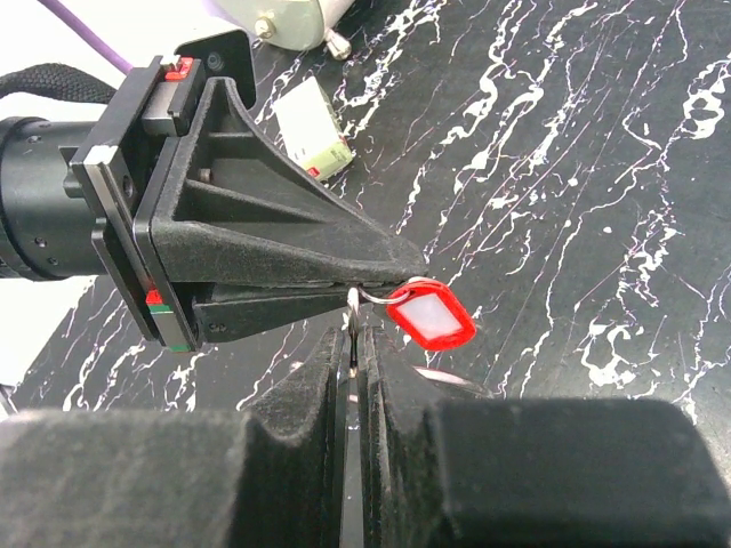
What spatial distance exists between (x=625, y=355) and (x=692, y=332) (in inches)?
1.55

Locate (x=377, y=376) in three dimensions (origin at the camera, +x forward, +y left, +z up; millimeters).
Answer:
(101, -3, -22)

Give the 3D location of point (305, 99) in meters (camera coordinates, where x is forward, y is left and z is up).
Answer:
(0.471, 0.064, 0.187)

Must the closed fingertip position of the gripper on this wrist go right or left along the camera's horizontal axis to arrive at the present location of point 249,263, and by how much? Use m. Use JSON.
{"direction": "left", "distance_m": 0.027}

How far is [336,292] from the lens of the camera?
0.484ft

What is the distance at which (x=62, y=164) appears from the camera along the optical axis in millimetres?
145

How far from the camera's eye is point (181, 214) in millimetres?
131

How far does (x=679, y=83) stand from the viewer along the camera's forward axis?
1.102 ft

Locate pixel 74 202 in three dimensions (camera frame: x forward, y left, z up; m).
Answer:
(0.145, 0.095, 0.025)

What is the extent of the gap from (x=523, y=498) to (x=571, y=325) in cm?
29.5

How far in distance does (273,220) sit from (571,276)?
9.33 inches

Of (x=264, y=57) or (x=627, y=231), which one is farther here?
(x=264, y=57)

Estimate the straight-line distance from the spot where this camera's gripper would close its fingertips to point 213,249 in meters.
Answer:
0.05

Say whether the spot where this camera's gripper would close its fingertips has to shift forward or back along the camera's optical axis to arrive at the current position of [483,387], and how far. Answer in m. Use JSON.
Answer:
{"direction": "forward", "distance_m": 0.149}

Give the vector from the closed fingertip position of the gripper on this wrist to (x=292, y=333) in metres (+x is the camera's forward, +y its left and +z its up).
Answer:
(0.245, 0.056, -0.032)

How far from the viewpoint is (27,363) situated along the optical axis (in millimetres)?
559

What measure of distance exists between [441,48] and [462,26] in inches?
1.26

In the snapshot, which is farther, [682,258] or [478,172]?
[478,172]

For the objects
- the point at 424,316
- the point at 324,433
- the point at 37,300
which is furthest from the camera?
the point at 37,300

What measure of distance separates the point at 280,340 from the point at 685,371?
0.30 m

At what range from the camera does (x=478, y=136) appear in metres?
0.40

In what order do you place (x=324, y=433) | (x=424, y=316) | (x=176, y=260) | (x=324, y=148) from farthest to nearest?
1. (x=324, y=148)
2. (x=424, y=316)
3. (x=176, y=260)
4. (x=324, y=433)

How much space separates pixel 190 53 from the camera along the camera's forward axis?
212mm

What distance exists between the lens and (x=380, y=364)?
4.22 inches

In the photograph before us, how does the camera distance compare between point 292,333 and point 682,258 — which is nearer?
point 682,258

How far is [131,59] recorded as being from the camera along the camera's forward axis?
55.6 cm

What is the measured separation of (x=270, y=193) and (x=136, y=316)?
0.06 meters
